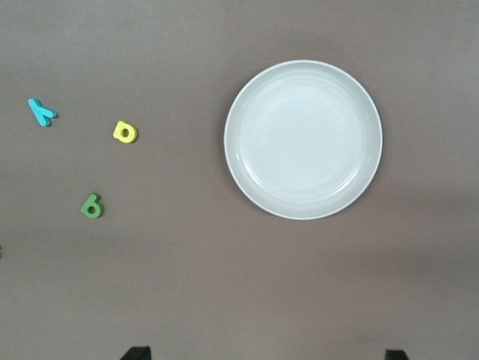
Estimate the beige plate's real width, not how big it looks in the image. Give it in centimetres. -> approx. 19.9cm
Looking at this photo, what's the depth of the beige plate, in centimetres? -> approx. 51.4cm
